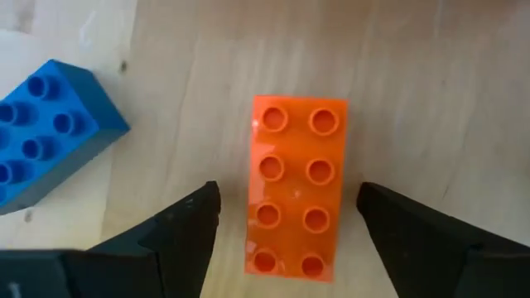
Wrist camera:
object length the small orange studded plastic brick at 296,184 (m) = 0.055
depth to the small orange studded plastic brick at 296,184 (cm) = 8.1
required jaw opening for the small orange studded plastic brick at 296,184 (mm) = 28
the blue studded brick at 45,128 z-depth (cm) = 9.2
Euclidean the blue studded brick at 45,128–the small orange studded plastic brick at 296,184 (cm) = 8.8
